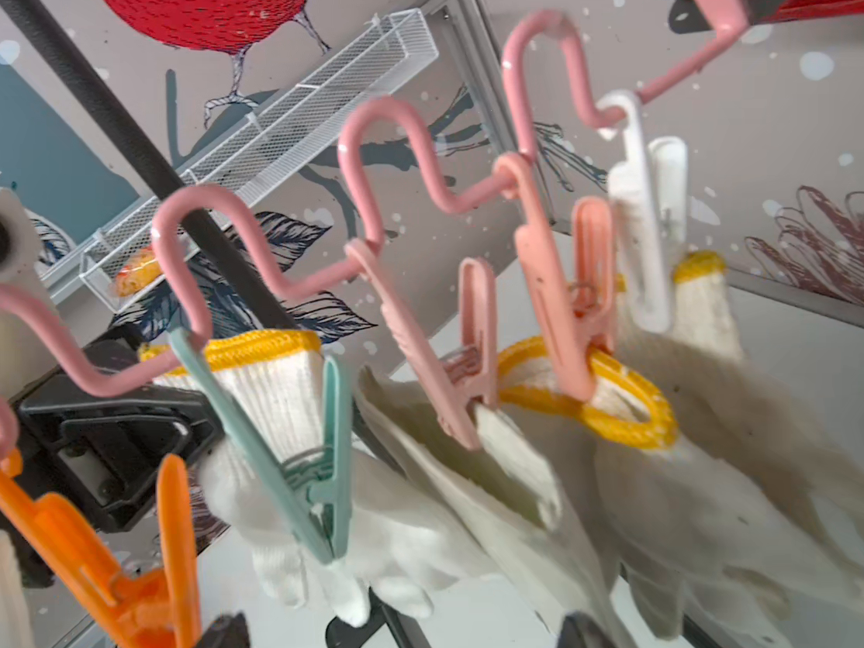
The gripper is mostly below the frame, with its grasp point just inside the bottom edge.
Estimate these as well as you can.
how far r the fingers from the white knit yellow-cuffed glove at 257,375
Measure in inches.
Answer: 4.0 in.
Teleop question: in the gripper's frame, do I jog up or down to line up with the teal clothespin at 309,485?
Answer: Down.
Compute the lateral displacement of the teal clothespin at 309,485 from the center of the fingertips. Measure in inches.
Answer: 1.2 in to the left.
